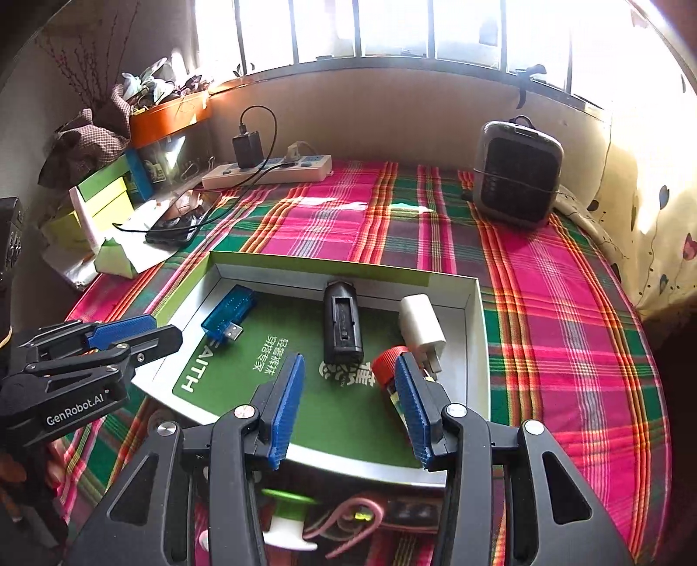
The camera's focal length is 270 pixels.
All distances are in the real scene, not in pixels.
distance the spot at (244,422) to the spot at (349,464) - 9.4 centimetres
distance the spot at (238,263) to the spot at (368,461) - 19.9 centimetres
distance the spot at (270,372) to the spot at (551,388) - 21.4 centimetres
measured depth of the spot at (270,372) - 18.0 centimetres
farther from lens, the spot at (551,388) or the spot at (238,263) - The spot at (238,263)
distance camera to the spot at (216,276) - 25.0 centimetres
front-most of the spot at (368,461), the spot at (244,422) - The spot at (244,422)
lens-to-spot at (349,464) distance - 13.1 centimetres
